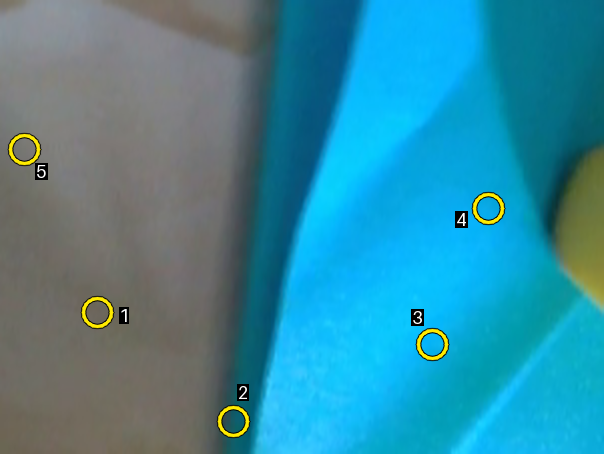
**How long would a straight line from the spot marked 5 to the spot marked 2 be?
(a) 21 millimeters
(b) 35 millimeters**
b

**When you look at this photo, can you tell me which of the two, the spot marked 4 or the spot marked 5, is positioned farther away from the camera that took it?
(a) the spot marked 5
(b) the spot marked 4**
b

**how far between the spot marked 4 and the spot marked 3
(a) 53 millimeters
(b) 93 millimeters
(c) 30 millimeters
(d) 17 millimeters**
d

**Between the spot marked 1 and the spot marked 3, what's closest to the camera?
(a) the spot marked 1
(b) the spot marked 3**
a

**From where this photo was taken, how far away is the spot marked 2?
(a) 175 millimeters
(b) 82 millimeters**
b

